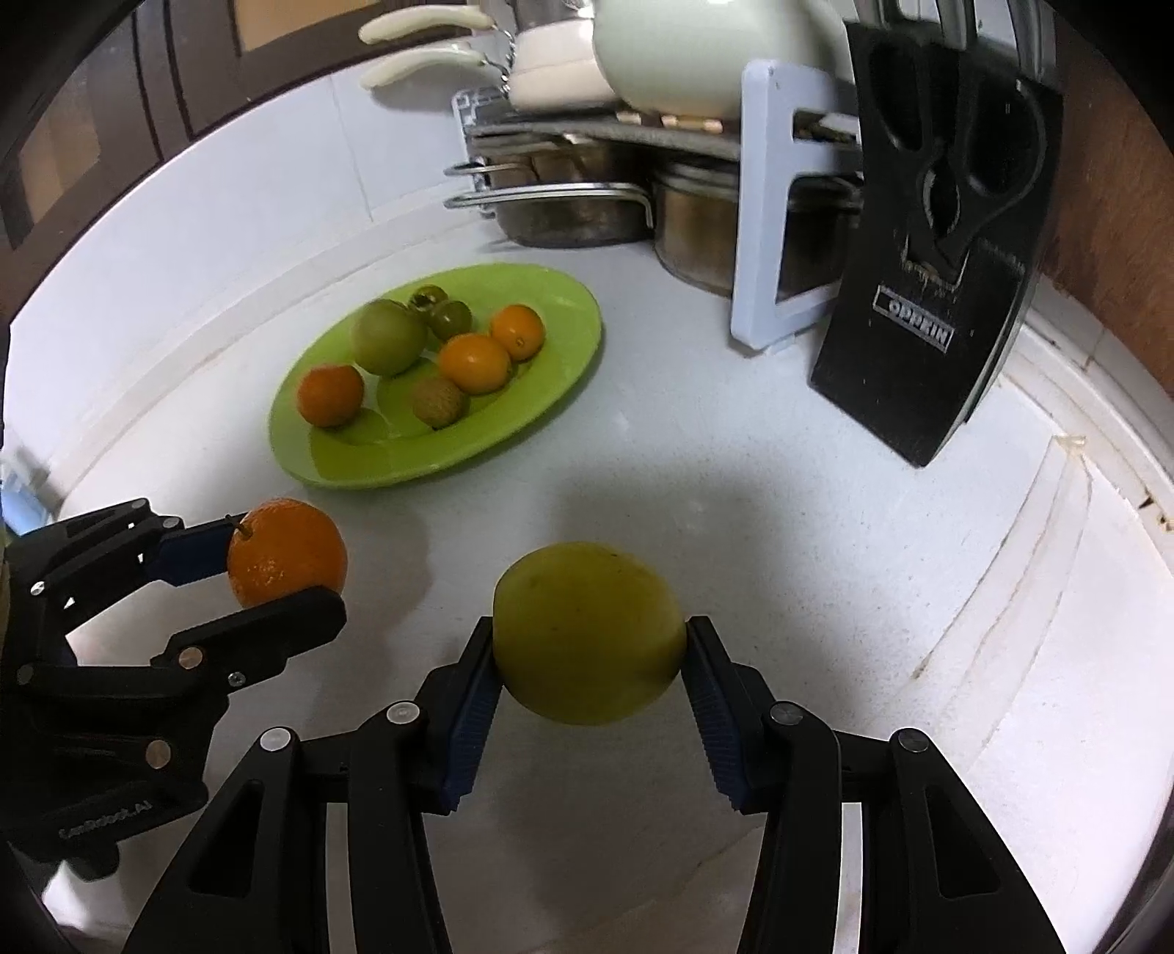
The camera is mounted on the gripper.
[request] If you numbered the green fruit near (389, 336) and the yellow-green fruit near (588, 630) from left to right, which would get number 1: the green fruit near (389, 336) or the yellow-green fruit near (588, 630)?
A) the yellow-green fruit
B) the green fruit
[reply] B)
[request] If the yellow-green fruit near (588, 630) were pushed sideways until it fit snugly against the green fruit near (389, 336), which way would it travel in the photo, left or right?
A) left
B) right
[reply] A)
